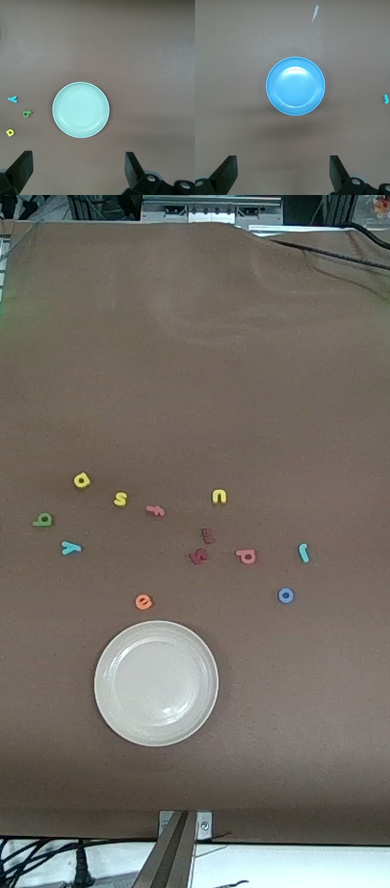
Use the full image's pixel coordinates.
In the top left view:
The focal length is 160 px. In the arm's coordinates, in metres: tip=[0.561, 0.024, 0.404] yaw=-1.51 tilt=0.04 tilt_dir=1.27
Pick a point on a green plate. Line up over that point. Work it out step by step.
Green plate: pixel (81, 110)
Spot straight below the gripper: (91, 103)
Gap right in the picture ≈ -0.038 m
Gap up in the picture ≈ -0.024 m
Picture right, in the arm's axes = (cos(yaw), sin(yaw)) = (cos(-1.51), sin(-1.51)) = (0.061, -0.998)
Picture up, in the arm's axes = (-sin(yaw), cos(yaw)) = (0.998, 0.061)
Move = gap right · picture right + gap up · picture up = -0.038 · (0.061, -0.998) + (-0.024) · (0.998, 0.061) = (-0.026, 0.036) m
Goal = tip + move = (0.561, 0.024) + (-0.026, 0.036) = (0.535, 0.060) m
Distance to move = √((-0.026)² + 0.036²) = 0.044 m
Already lined up (within 0.02 m)? 0.044 ≥ 0.02, so no
